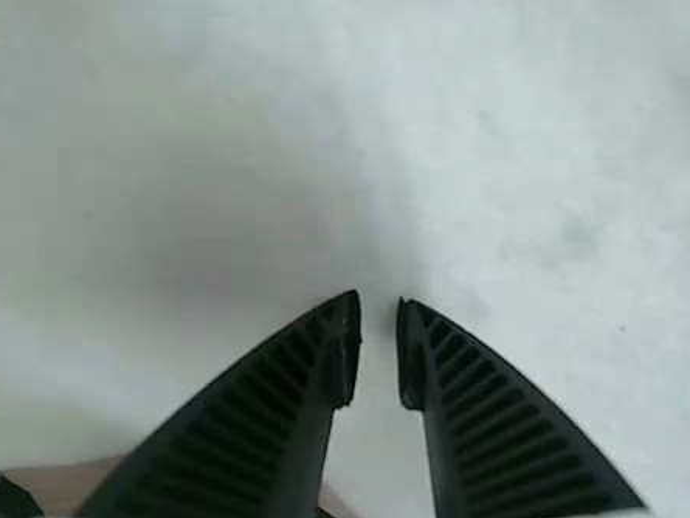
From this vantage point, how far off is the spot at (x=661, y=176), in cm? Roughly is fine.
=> roughly 13 cm
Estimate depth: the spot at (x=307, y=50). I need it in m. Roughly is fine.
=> roughly 0.13 m
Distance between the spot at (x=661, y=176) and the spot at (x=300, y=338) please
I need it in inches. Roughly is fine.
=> roughly 3 in
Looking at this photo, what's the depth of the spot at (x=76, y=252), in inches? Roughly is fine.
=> roughly 6 in
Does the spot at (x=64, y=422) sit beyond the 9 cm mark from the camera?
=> yes
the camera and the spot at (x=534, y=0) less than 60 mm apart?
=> no
